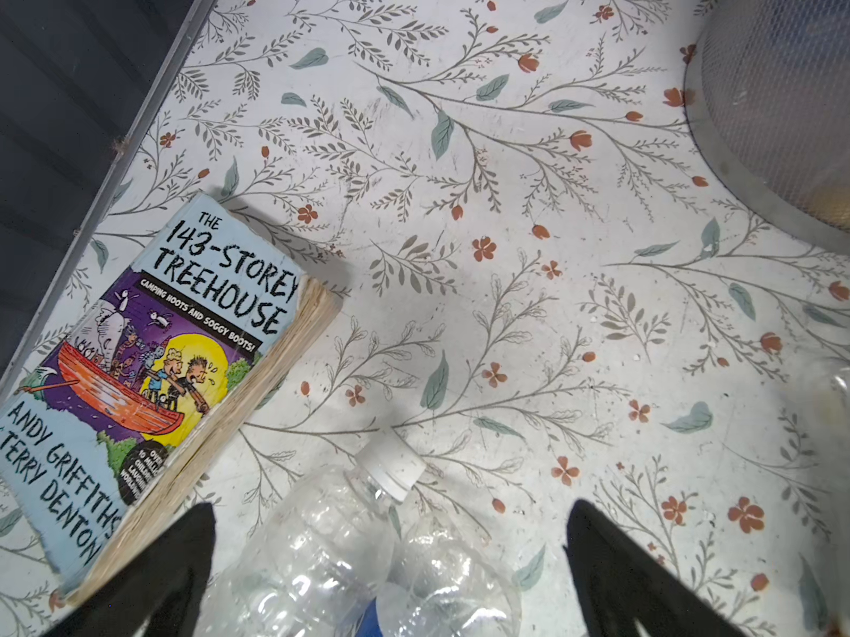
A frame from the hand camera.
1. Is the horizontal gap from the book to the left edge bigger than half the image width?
no
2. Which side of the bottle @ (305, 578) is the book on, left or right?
left
